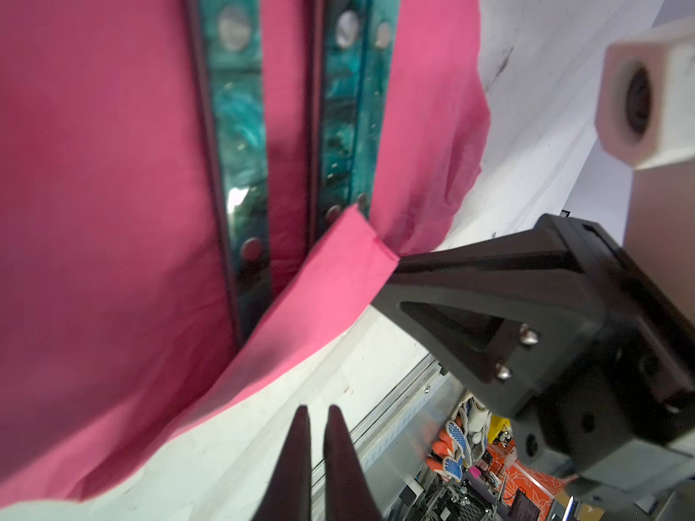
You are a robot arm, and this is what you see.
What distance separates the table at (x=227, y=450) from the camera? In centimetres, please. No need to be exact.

About 13 centimetres from the camera.

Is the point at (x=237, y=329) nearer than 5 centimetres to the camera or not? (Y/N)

N

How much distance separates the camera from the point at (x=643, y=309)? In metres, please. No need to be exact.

Close to 0.11 metres.

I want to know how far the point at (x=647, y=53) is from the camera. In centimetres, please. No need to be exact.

9 centimetres.

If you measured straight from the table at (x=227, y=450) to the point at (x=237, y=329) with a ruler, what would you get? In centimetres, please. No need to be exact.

~7 centimetres

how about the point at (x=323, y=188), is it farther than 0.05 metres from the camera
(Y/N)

Y

